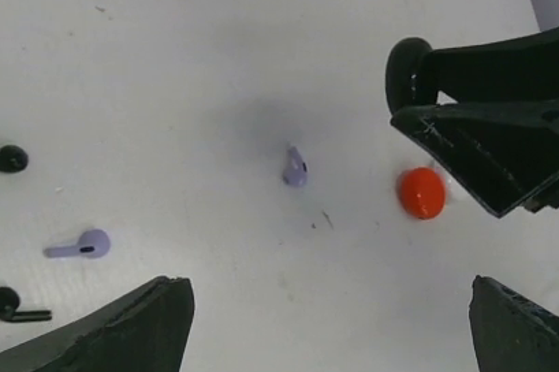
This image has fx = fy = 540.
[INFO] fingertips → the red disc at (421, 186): 0.353 meters
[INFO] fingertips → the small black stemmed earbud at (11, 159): 0.221 meters
